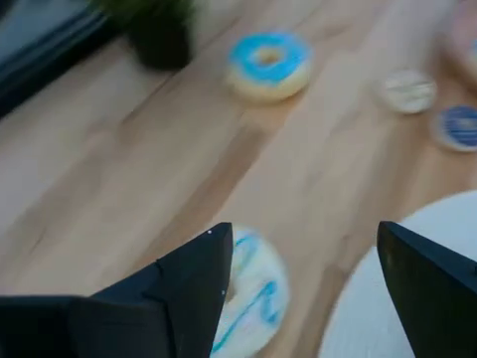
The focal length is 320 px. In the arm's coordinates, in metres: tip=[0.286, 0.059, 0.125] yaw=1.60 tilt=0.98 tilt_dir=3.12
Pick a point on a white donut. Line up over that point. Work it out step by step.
White donut: at (251, 292)
Going straight down, the gripper lands at: (283, 315)
Gap right in the image: about -0.019 m
Gap up in the image: about 0.011 m
Image right, in the arm's axes = (cos(yaw), sin(yaw)) = (cos(1.60), sin(1.60)) = (-0.029, 1.000)
Image up, in the arm's axes = (-sin(yaw), cos(yaw)) = (-1.000, -0.029)
Move = gap right * image right + gap up * image up = -0.019 * (-0.029, 1.000) + 0.011 * (-1.000, -0.029) = (-0.010, -0.019) m
Goal = tip + move = (0.286, 0.059) + (-0.010, -0.019) = (0.276, 0.040) m
Distance to move = sqrt((-0.010)^2 + (-0.019)^2) = 0.021 m
Lined up already (within 0.02 m)? 0.021 >= 0.02, so no
